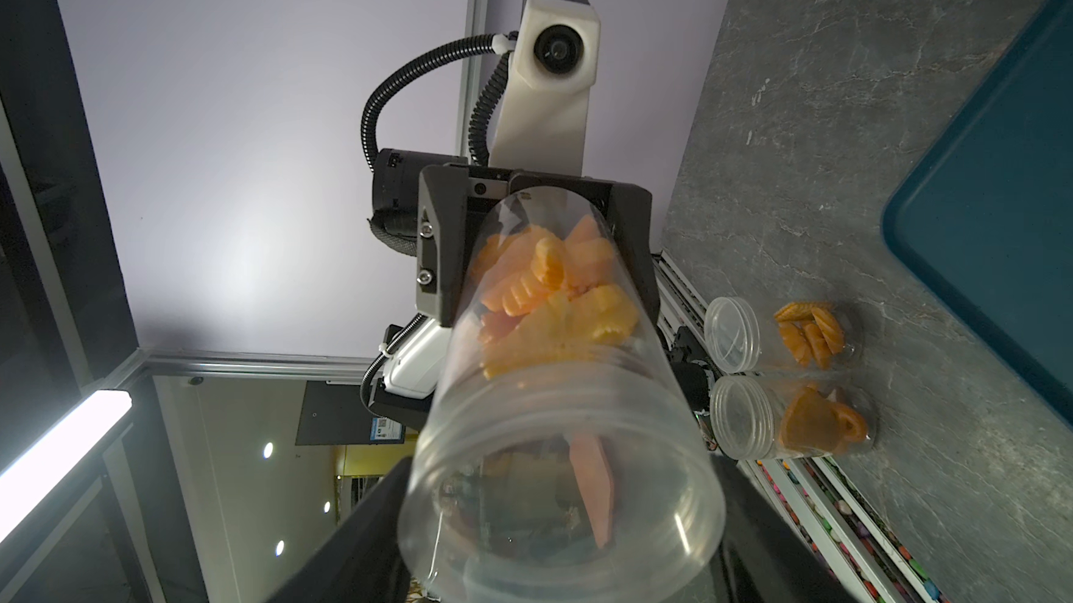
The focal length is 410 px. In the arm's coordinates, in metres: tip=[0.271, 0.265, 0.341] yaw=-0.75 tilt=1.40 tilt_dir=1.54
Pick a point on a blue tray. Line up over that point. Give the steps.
Blue tray: at (1013, 216)
Going straight down, the gripper lands: right of the picture
Error right in the picture ~ -0.059 m
Error up in the picture ~ 0.137 m
Picture right, in the arm's axes = (cos(yaw), sin(yaw)) = (cos(-0.75), sin(-0.75)) = (0.732, -0.682)
Picture up, in the arm's axes = (-sin(yaw), cos(yaw)) = (0.682, 0.732)
Move = error right * picture right + error up * picture up = -0.059 * (0.732, -0.682) + 0.137 * (0.682, 0.732) = (0.050, 0.141) m
Goal = tip + move = (0.271, 0.265) + (0.050, 0.141) = (0.321, 0.406) m
Distance to move = sqrt(0.050**2 + 0.141**2) = 0.150 m
Lined up to begin with (within 0.02 m)? 0.150 >= 0.02, so no
